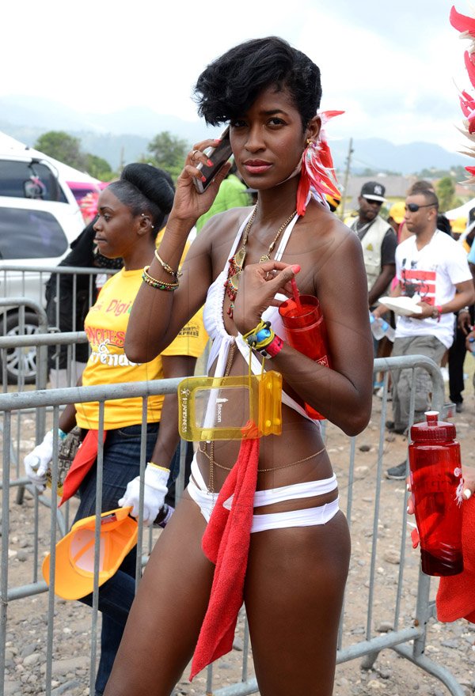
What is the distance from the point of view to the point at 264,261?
2010 mm

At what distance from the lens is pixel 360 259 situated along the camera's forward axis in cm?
196

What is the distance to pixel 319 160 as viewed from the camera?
80.0 inches

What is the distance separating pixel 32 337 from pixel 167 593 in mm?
1997

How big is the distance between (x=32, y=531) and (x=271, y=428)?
3492 mm

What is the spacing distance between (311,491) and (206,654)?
0.47 m

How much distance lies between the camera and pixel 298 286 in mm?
1942

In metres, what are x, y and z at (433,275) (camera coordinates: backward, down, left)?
(-6.43, -0.56, -1.51)

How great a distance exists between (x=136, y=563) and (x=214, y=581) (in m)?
1.08

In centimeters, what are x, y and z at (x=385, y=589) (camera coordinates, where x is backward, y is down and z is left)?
(-447, 130, -80)

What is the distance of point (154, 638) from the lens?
6.77 ft

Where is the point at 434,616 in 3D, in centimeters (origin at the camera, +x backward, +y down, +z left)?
(-367, 119, -87)

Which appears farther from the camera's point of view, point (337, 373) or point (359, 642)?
point (359, 642)

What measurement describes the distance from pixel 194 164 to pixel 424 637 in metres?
2.46

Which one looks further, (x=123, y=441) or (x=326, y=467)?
(x=123, y=441)

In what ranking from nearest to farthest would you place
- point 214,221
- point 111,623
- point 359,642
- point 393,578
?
point 214,221 < point 111,623 < point 359,642 < point 393,578

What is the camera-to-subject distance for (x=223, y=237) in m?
2.23

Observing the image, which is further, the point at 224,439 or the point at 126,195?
the point at 126,195

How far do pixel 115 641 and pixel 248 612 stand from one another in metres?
1.15

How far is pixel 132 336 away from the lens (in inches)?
86.3

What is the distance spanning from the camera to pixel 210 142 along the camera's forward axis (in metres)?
2.05

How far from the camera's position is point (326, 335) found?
1.92m

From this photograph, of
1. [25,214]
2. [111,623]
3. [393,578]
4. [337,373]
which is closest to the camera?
[337,373]
